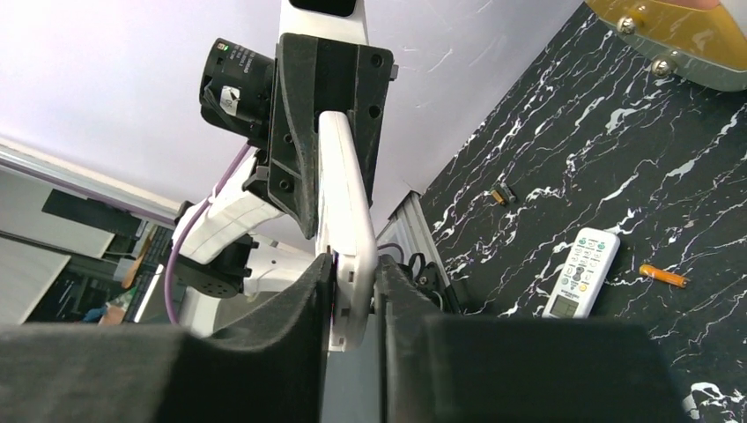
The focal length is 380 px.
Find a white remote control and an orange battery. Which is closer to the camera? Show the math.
White remote control: at (595, 247), depth ≈ 45.2 cm
Orange battery: at (649, 270), depth ≈ 40.4 cm
Compare the depths: 40.4 < 45.2
Closer: orange battery
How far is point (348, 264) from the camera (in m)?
0.124
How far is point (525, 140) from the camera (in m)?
0.654
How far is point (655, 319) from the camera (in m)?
0.389
